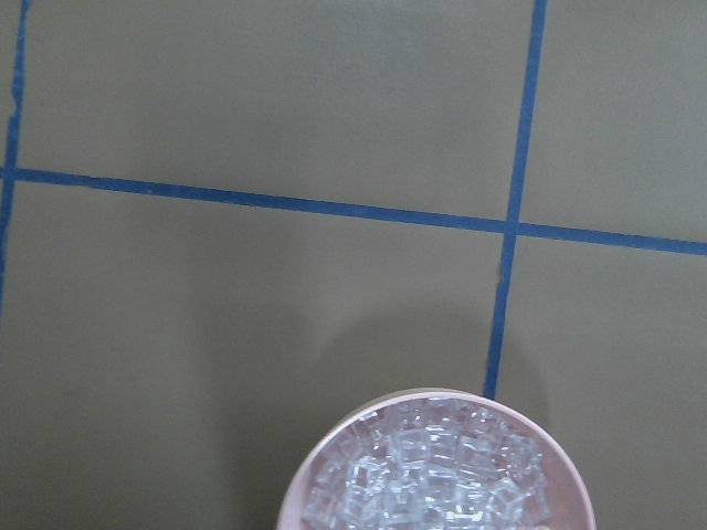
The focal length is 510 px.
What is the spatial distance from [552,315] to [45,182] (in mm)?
421

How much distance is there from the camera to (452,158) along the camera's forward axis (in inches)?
16.01

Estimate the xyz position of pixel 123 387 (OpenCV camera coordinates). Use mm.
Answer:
(-188, 101, 415)

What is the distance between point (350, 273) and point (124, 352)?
0.19 metres

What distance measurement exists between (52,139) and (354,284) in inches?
10.52

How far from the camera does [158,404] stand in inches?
16.35

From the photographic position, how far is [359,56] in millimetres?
404

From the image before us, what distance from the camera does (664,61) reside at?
0.40 meters

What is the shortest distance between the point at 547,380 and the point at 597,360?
0.04 m

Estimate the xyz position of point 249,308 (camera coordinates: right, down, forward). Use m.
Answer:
(-0.085, 0.037, 0.412)

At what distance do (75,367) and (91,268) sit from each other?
0.08 m

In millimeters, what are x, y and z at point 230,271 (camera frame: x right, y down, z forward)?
(-100, 6, 411)

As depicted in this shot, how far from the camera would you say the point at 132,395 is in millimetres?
415

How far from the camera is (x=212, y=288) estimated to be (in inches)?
16.20

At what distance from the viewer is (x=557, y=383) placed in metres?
0.41

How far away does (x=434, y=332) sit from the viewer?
412mm

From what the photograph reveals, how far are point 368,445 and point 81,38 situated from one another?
0.39 metres

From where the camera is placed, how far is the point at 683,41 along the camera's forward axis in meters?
0.40
